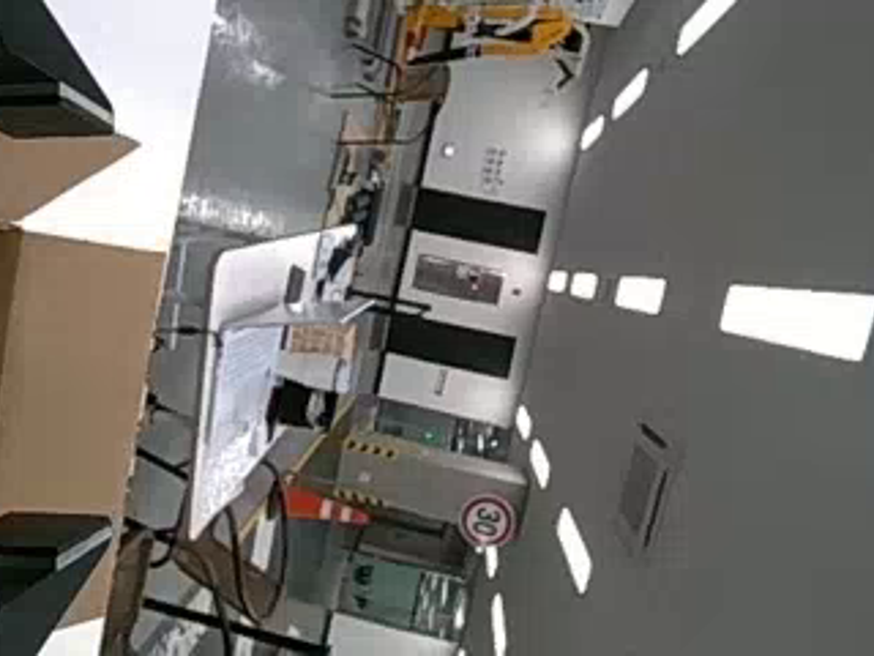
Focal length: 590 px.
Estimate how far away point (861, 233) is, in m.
2.460
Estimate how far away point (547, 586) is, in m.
5.961
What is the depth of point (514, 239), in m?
10.216
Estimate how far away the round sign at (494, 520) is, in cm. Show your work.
Actual span ≈ 45.3 cm
Opposite edges: (460, 520), (514, 520)
Apparent span = 514 − 460 = 54 px
Distance = focal length × actual span / apparent span = 590 × 45.3 / 54 = 494.9 cm
